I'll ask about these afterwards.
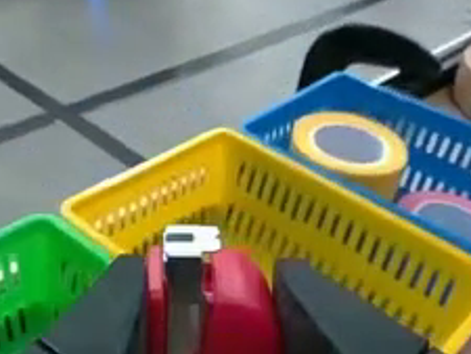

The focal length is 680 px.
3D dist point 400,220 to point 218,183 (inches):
3.8
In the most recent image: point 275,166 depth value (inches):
13.4
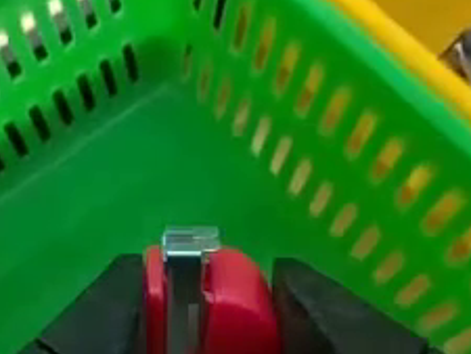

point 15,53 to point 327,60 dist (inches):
2.6
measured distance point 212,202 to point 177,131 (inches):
0.9
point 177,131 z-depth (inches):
7.0
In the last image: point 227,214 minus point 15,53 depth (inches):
1.1
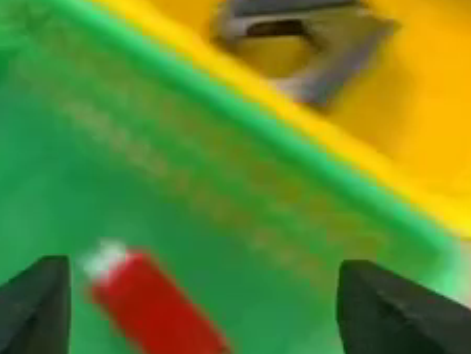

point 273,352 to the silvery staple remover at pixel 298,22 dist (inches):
3.8
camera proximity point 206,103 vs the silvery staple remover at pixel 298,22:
point 206,103
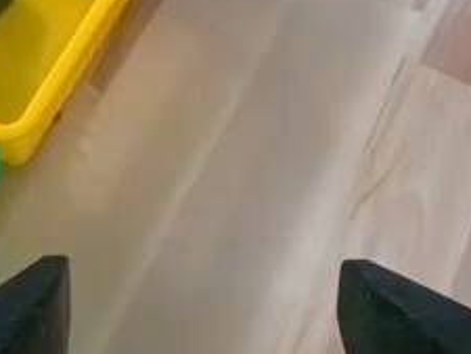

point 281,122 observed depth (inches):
9.8
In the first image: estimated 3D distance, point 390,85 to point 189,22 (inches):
102.8
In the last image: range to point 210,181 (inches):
9.3
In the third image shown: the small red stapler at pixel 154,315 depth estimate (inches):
6.6
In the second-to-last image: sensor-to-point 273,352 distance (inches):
7.3
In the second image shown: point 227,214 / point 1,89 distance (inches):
2.5
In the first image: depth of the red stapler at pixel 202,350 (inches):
3.8
